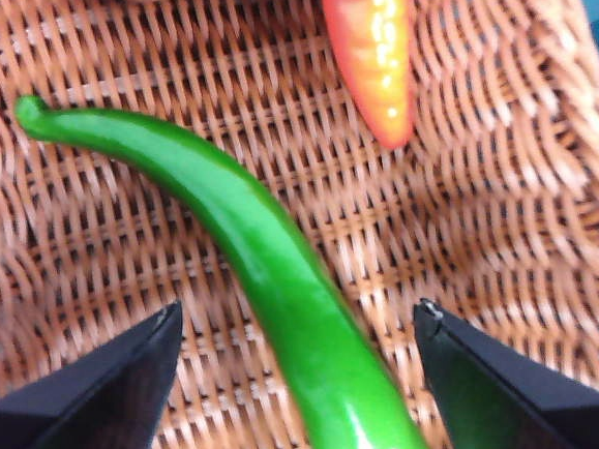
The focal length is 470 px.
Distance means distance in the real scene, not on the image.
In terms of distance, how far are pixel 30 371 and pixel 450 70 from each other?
0.166 metres

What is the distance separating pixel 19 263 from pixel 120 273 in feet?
0.105

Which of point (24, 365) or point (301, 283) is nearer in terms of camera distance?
point (301, 283)

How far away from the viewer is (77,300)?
0.156 m

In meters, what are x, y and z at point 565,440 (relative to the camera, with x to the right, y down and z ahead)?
(0.040, 0.033, 0.072)

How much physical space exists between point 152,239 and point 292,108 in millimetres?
67

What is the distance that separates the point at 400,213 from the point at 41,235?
0.401ft

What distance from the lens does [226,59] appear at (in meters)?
0.166

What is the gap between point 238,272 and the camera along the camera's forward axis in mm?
137

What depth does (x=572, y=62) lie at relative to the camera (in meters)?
0.125

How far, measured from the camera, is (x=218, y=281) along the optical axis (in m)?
0.161

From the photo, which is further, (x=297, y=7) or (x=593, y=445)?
(x=297, y=7)

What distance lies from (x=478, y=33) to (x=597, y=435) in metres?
0.114

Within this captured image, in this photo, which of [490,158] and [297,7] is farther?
[297,7]

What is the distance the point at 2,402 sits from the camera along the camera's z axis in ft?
0.263

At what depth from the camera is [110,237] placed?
6.23 inches

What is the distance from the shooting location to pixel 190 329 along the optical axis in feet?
0.521

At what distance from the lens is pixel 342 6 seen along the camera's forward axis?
5.68 inches

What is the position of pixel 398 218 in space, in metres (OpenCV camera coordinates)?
(0.035, -0.002, 0.167)

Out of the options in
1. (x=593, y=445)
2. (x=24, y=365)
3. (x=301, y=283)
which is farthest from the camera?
(x=24, y=365)

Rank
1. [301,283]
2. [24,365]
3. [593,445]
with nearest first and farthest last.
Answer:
[593,445] < [301,283] < [24,365]

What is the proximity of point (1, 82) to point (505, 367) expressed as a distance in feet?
0.555

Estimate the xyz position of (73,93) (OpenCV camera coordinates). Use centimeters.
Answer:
(-7.6, -4.4, 15.9)
